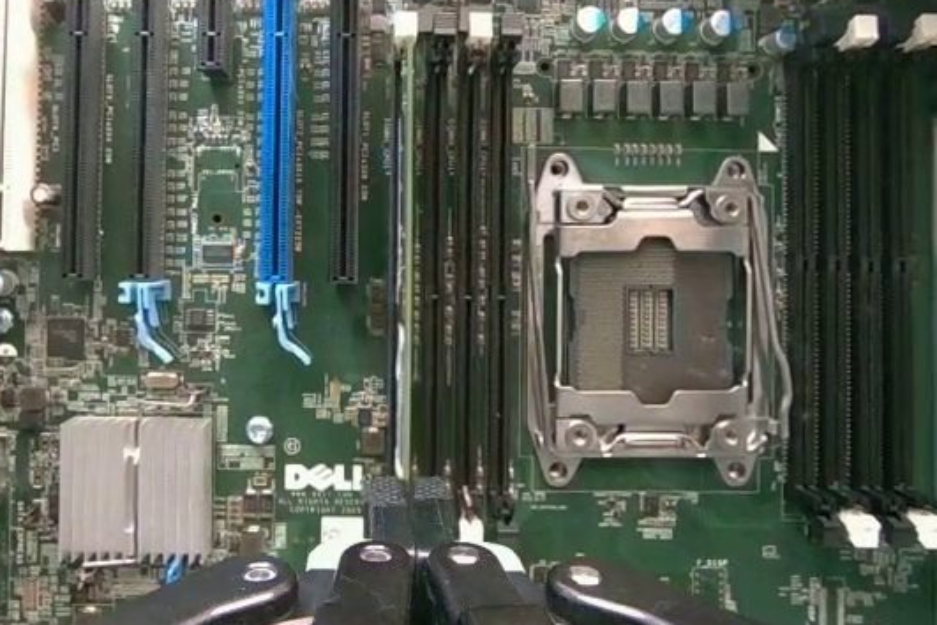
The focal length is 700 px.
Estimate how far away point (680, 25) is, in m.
0.212
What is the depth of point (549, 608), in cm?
9.0
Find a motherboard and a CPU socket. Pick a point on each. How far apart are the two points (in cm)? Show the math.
Motherboard: pixel (429, 165), depth ≈ 21.9 cm
CPU socket: pixel (657, 359), depth ≈ 21.6 cm
Difference in the image plane ≈ 9.3 cm
Depth difference = 21.9 − 21.6 = 0.3 cm
Total distance = √(difference in the image plane² + depth difference²) = √(9.3² + 0.3²) = 9.3 cm
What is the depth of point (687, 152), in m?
0.220
